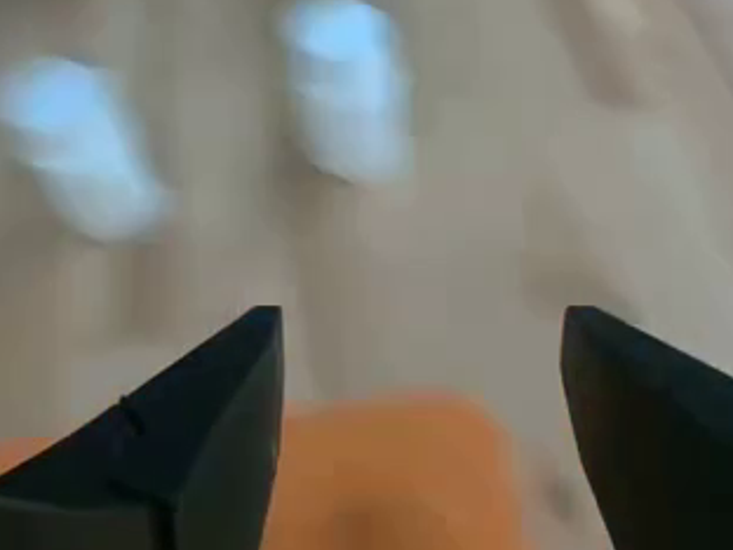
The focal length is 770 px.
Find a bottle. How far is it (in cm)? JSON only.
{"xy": [71, 123], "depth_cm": 28.3}
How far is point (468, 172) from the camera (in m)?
0.340
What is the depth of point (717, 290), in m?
0.295
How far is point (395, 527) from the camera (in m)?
0.251
